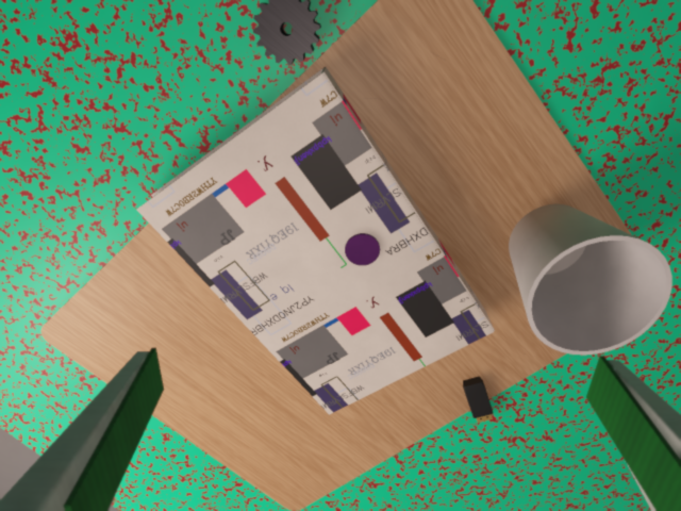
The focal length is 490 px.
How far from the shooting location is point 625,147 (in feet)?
1.130

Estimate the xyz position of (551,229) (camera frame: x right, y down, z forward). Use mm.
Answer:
(138, -17, 320)

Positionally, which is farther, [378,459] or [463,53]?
[378,459]

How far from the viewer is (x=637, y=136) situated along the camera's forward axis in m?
0.341

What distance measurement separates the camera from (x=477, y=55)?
315 mm

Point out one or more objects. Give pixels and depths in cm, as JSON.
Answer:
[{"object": "plug", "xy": [478, 398], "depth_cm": 43.8}, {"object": "cup", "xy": [586, 281], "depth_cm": 36.3}, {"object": "gear", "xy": [277, 31], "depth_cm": 29.4}, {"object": "book", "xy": [294, 241], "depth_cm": 34.5}, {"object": "coin", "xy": [362, 249], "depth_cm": 34.5}]

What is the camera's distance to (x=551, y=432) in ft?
1.554

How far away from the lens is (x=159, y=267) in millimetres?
390

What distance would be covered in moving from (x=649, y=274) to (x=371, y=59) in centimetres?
22.4

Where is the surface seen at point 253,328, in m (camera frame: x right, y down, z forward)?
(-0.067, 0.057, 0.380)

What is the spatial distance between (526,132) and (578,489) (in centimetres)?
39.1

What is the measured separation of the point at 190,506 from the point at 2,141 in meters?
0.404

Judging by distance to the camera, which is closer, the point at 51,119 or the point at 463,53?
the point at 463,53

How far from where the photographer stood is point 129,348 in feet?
1.402

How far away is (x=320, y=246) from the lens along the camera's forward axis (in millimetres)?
347

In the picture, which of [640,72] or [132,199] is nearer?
[640,72]

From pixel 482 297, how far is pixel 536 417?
15.3 cm

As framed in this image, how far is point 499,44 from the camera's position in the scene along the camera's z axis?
31.2 centimetres
